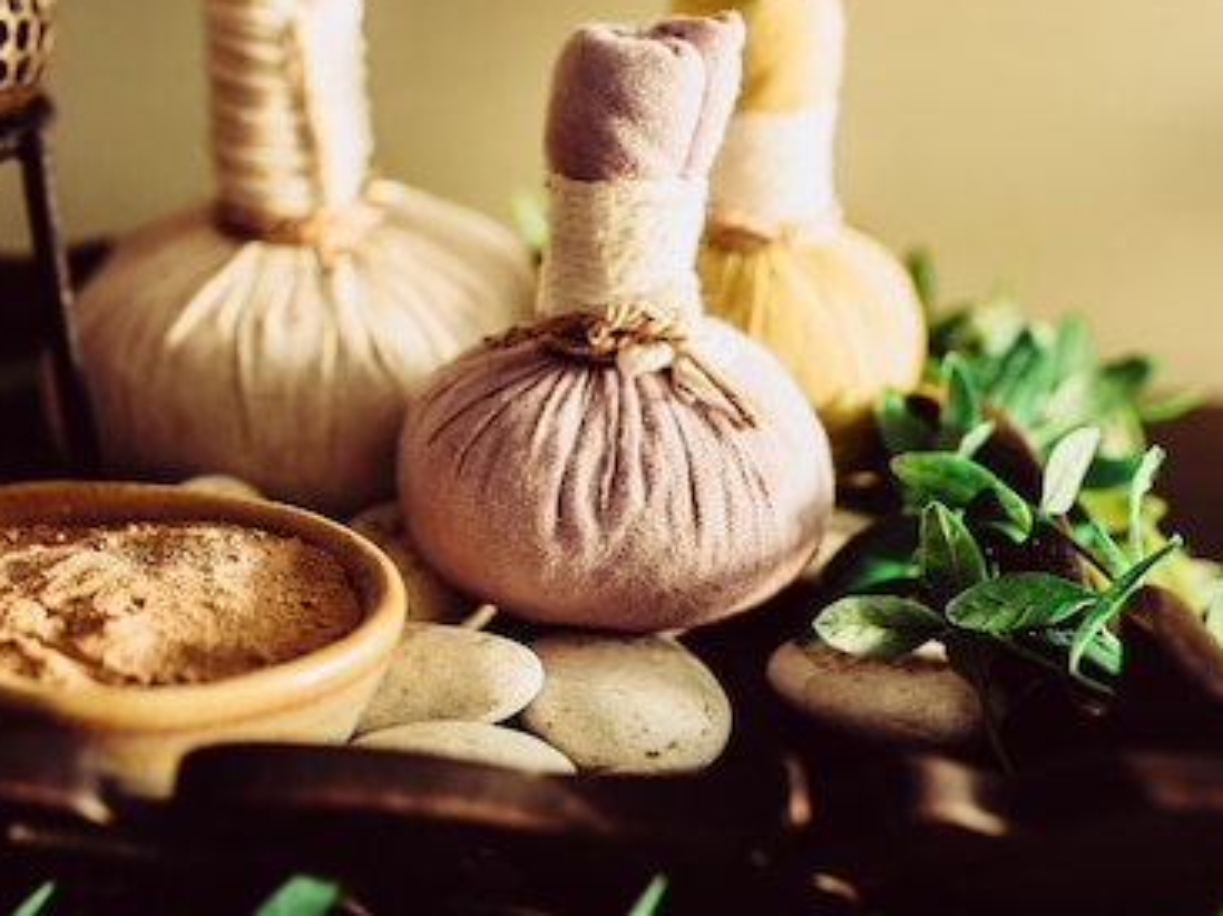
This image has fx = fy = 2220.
Pick the farther one: the spot at pixel <1044, 172> or the pink herbal compress ball at <619, 379>.
Options: the spot at pixel <1044, 172> | the pink herbal compress ball at <619, 379>
the spot at pixel <1044, 172>
What's the range from the camera to the spot at pixel <633, 533>?
Options: 436.6 cm | 57.7 cm | 222.4 cm | 113.3 cm
57.7 cm
From this vantage point, how far off is the yellow herbal compress ball at <796, 205>?
Options: 68.1 cm | 40.4 cm
68.1 cm
The pink herbal compress ball at <619, 379> from the yellow herbal compress ball at <796, 205>, distance?
Options: 4.6 cm | 7.4 cm | 2.9 cm | 11.9 cm
11.9 cm
From where the camera stands, is the spot at pixel <479, 185> or the spot at pixel <98, 446> closer?
Options: the spot at pixel <98, 446> | the spot at pixel <479, 185>
the spot at pixel <98, 446>
